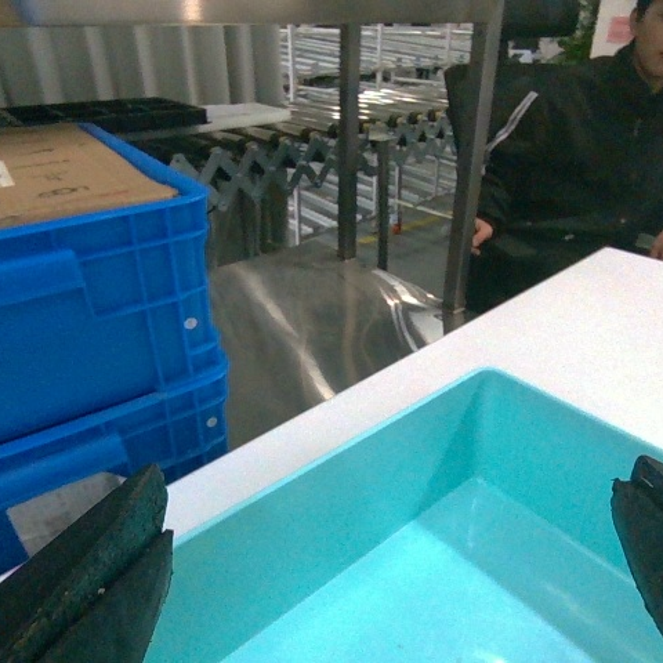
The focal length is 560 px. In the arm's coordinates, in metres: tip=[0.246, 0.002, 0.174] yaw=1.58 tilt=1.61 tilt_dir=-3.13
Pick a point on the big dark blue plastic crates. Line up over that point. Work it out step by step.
Big dark blue plastic crates: at (49, 333)
Going straight down, the gripper lands: below the image
Gap right in the image ≈ -0.222 m
Gap up in the image ≈ 0.278 m
Image right, in the arm's axes = (cos(yaw), sin(yaw)) = (cos(1.58), sin(1.58)) = (-0.009, 1.000)
Image up, in the arm's axes = (-sin(yaw), cos(yaw)) = (-1.000, -0.009)
Move = gap right × image right + gap up × image up = -0.222 × (-0.009, 1.000) + 0.278 × (-1.000, -0.009) = (-0.276, -0.225) m
Goal = tip + move = (0.246, 0.002) + (-0.276, -0.225) = (-0.030, -0.223) m
Length of the move = √((-0.276)² + (-0.225)²) = 0.356 m
Lined up before moving (within 0.02 m)? 0.356 ≥ 0.02, so no
